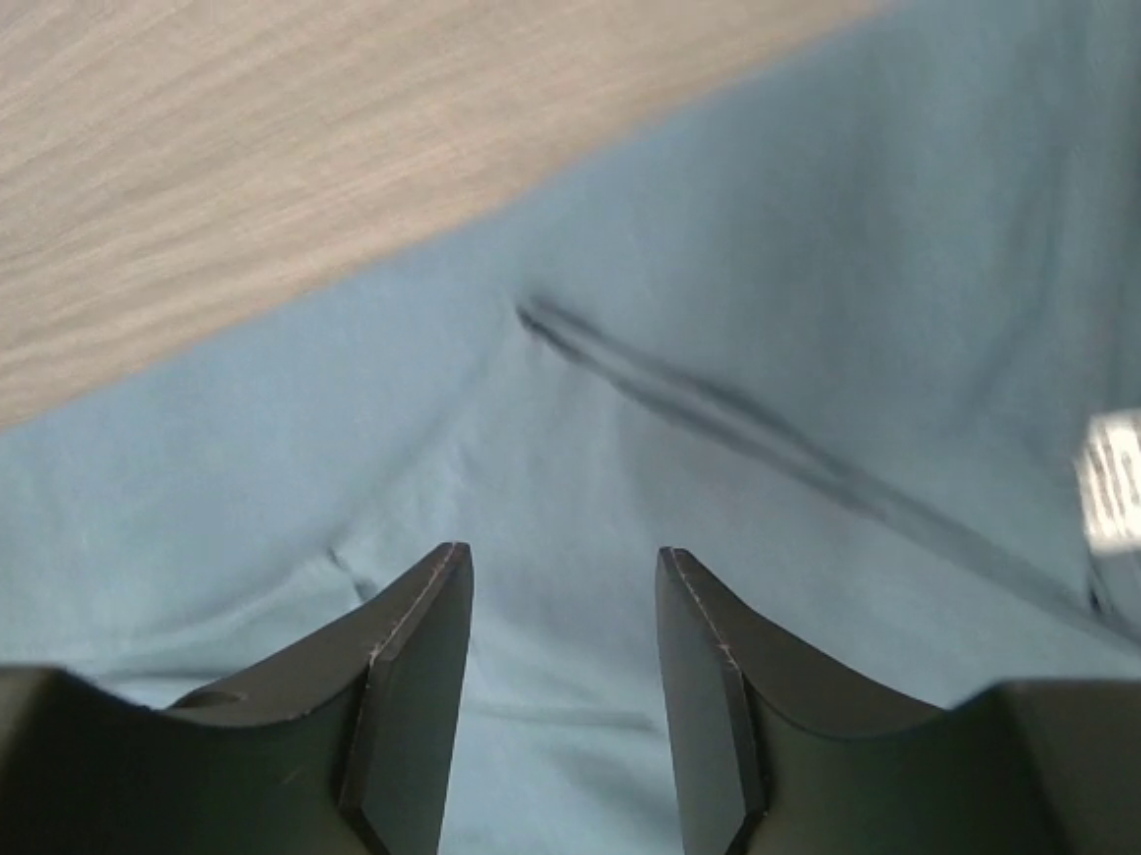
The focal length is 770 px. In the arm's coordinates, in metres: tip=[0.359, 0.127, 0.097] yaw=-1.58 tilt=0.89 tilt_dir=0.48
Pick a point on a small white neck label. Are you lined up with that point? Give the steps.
Small white neck label: at (1136, 470)
Where the gripper would land if it went straight down: (705, 505)
Offset right in the image: about 0.099 m
Offset up in the image: about 0.017 m
Image right, in the arm's axes = (cos(yaw), sin(yaw)) = (cos(-1.58), sin(-1.58)) = (-0.009, -1.000)
Image up, in the arm's axes = (-sin(yaw), cos(yaw)) = (1.000, -0.009)
Move = offset right * image right + offset up * image up = 0.099 * (-0.009, -1.000) + 0.017 * (1.000, -0.009) = (0.016, -0.099) m
Goal = tip + move = (0.359, 0.127) + (0.016, -0.099) = (0.375, 0.028) m
Length of the move = sqrt(0.016^2 + (-0.099)^2) = 0.100 m
Lined up (within 0.02 m)? 0.100 >= 0.02, so no
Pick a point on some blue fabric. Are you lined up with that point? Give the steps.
Blue fabric: at (852, 295)
Where the gripper would land if it went straight down: (705, 505)
Offset right in the image: about 0.037 m
Offset up in the image: about 0.057 m
Image right, in the arm's axes = (cos(yaw), sin(yaw)) = (cos(-1.58), sin(-1.58)) = (-0.009, -1.000)
Image up, in the arm's axes = (-sin(yaw), cos(yaw)) = (1.000, -0.009)
Move = offset right * image right + offset up * image up = 0.037 * (-0.009, -1.000) + 0.057 * (1.000, -0.009) = (0.057, -0.038) m
Goal = tip + move = (0.359, 0.127) + (0.057, -0.038) = (0.416, 0.089) m
Length of the move = sqrt(0.057^2 + (-0.038)^2) = 0.069 m
Lined up (within 0.02 m)? 0.069 >= 0.02, so no
